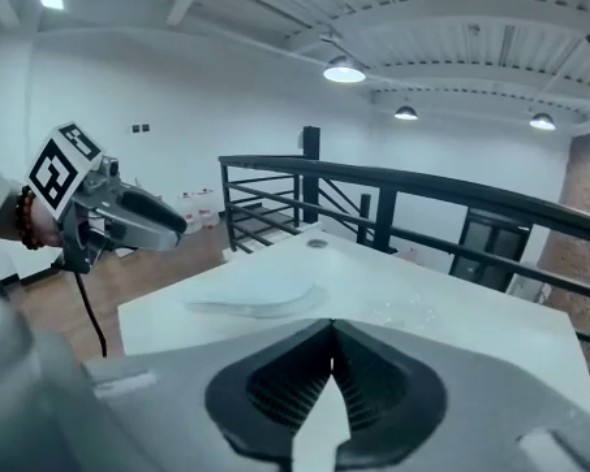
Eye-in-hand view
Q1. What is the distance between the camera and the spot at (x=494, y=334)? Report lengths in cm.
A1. 22cm.

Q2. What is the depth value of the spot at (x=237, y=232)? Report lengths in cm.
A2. 214cm.

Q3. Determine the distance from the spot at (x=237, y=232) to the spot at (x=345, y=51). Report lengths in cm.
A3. 382cm.

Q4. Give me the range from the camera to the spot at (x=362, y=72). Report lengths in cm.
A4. 185cm.

